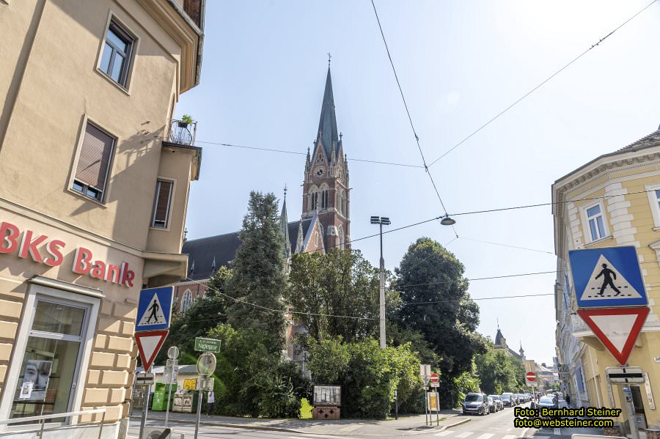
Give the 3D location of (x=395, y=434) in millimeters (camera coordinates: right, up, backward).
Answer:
(2581, -8478, -16281)

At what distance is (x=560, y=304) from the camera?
4572cm

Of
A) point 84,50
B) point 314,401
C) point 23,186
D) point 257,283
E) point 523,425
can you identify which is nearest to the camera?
point 23,186

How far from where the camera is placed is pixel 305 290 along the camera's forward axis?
31.6 m

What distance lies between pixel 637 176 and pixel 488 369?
65.7 meters

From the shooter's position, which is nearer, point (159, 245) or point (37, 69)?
point (37, 69)

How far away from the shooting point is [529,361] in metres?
21.4

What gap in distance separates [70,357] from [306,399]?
54.9 feet

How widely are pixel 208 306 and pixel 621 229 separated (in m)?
35.4

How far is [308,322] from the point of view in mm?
31578

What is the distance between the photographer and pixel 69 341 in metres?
7.77

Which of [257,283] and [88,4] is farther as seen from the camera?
[257,283]

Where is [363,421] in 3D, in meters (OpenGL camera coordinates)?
(1.67, -10.15, -20.77)

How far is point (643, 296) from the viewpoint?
158 inches

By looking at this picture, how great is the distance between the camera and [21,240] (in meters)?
6.97

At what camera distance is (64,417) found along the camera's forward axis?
294 inches

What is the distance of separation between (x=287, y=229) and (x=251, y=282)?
28.8 metres

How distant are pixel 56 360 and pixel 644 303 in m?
8.99

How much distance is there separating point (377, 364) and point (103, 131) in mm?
18371

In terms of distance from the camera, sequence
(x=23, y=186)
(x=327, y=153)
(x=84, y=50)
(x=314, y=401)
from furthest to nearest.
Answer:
1. (x=327, y=153)
2. (x=314, y=401)
3. (x=84, y=50)
4. (x=23, y=186)

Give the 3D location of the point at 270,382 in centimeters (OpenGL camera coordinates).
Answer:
(-314, -869, -2200)

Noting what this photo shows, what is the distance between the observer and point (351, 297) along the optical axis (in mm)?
31578

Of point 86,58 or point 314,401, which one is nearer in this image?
point 86,58
